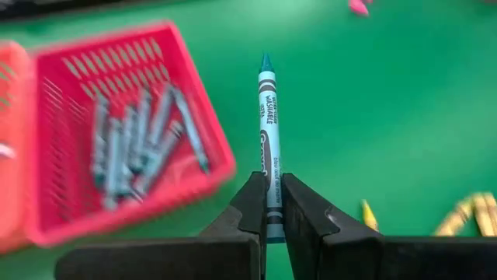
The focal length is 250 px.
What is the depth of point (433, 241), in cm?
3.4
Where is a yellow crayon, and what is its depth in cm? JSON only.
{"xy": [368, 216], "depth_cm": 20.0}
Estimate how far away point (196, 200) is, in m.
0.202
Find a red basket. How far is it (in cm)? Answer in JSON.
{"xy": [109, 64], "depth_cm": 21.6}
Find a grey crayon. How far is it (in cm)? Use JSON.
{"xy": [144, 183], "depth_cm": 19.5}
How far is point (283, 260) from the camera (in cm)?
18.6
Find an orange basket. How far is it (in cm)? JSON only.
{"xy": [16, 102], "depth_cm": 18.0}
